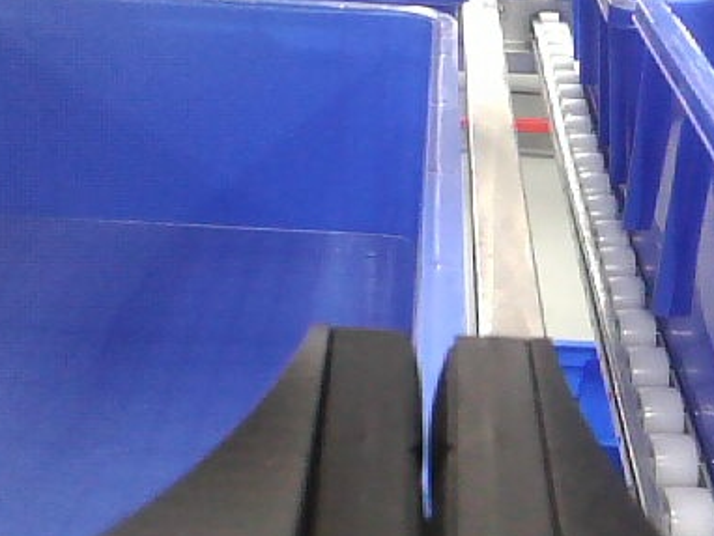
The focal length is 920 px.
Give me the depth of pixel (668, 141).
0.533m.
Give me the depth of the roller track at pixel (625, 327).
0.573m.
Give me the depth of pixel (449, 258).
0.323m.
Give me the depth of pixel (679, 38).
0.498m.
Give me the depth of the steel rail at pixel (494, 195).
0.650m.
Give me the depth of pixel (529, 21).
1.069m.
